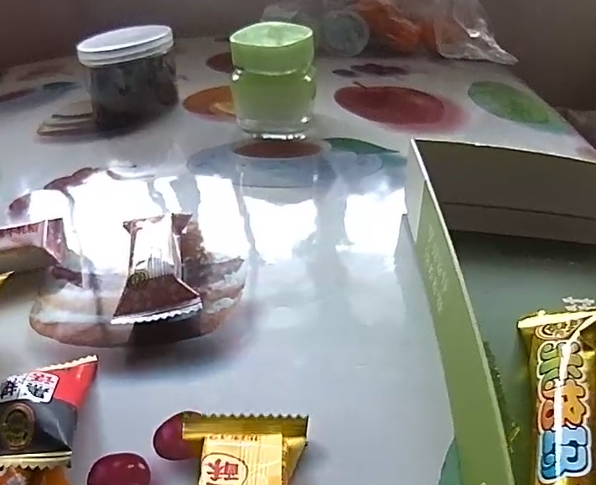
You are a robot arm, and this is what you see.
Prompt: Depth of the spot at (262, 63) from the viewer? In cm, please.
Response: ~30.5 cm.

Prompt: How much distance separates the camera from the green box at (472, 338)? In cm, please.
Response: ~14.7 cm.

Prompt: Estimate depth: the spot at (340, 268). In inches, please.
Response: ~8.8 in.

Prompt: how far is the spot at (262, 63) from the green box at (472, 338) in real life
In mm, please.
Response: ~222 mm.

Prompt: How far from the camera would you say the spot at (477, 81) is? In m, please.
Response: ~0.437 m.

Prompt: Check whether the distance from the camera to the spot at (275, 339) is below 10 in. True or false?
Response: True.

